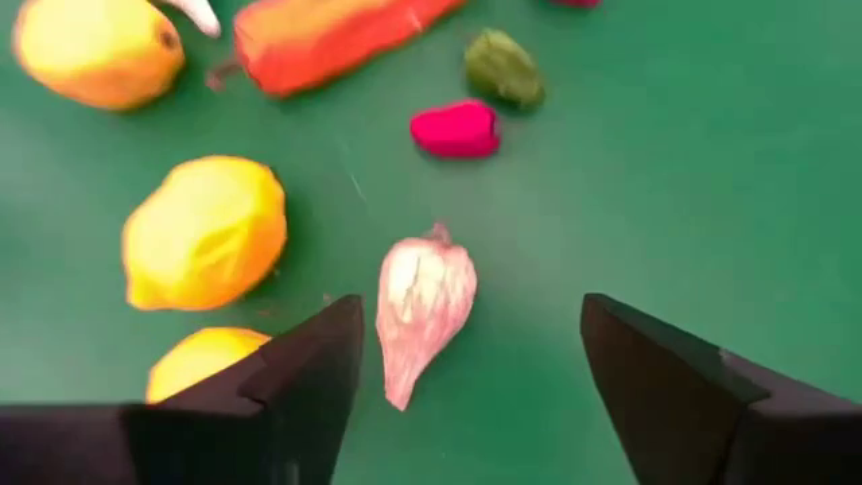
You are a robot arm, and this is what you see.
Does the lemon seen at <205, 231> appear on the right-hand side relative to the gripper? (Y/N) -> N
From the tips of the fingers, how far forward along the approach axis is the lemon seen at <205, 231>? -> 55 mm ahead.
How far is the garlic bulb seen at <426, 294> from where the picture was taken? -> It's roughly 156 mm from the lens.
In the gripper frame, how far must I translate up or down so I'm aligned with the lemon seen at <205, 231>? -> 3 mm up relative to the gripper axis.
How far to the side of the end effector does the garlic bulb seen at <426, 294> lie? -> 11 mm left or so.
